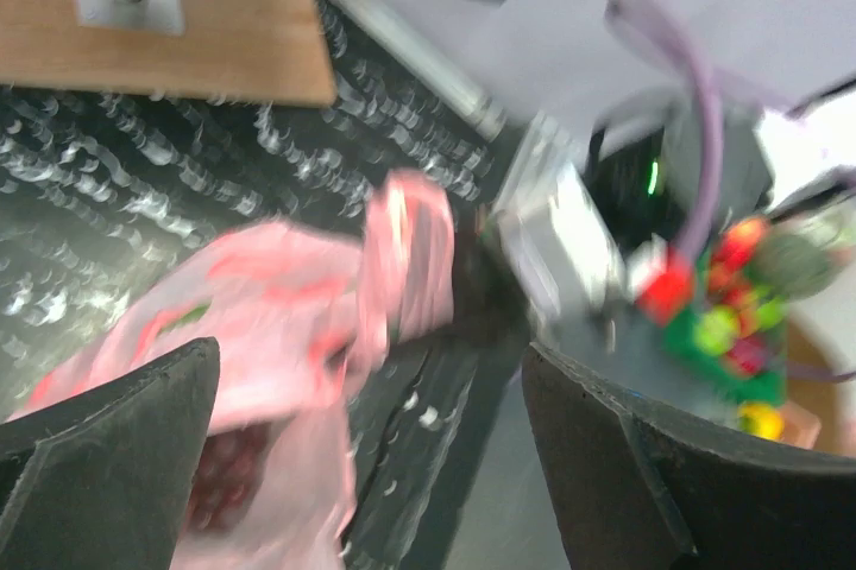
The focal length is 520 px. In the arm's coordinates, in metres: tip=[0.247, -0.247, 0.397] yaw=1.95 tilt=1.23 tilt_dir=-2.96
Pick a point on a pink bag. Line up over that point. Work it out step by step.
Pink bag: pixel (268, 515)
Where the gripper would land: (233, 396)
Gap right in the picture ≈ 0.074 m
Gap up in the picture ≈ -0.080 m
Picture right, in the arm's axes = (cos(yaw), sin(yaw)) = (cos(1.95), sin(1.95)) = (-0.370, 0.929)
Picture up, in the arm's axes = (-sin(yaw), cos(yaw)) = (-0.929, -0.370)
Move = gap right × picture right + gap up × picture up = 0.074 × (-0.370, 0.929) + (-0.080) × (-0.929, -0.370) = (0.047, 0.098) m
Goal = tip + move = (0.247, -0.247) + (0.047, 0.098) = (0.294, -0.149) m
Length of the move = √(0.047² + 0.098²) = 0.109 m
Already lined up (within 0.02 m)? 0.109 ≥ 0.02, so no
